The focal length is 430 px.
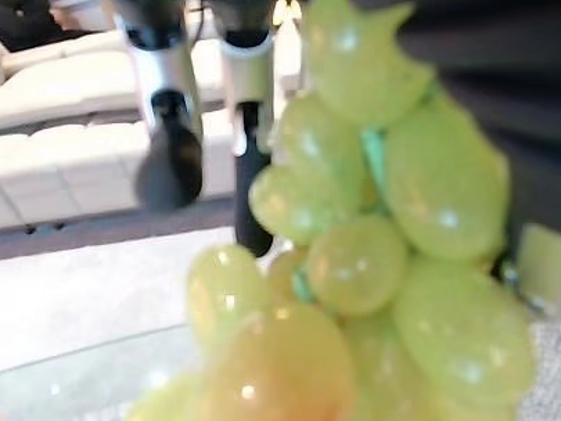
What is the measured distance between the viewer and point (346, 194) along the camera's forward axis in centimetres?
8.9

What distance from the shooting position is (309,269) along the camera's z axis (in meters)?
0.087

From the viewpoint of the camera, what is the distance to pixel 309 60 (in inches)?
3.25

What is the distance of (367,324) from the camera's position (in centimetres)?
8.6

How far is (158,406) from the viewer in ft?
0.280

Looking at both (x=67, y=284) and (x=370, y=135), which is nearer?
(x=370, y=135)

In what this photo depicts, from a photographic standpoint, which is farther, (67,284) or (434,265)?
(67,284)

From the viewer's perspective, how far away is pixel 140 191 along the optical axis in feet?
0.392

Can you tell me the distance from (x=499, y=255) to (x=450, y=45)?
1.64 inches

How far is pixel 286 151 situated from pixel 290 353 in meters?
0.042

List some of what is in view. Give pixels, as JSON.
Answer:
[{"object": "person", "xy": [3, 7]}, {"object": "grapes", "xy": [376, 270]}]

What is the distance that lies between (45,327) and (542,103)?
1.582m

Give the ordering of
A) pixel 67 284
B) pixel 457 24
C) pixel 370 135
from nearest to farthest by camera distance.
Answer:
pixel 457 24 < pixel 370 135 < pixel 67 284

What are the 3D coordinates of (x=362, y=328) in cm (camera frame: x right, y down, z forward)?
(1.6, 2.4, 8.5)

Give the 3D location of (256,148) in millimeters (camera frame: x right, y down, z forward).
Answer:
(-8, -21, 147)

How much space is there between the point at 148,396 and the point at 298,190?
0.179 ft

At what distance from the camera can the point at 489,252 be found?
80 millimetres

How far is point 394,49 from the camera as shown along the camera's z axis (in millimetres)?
71
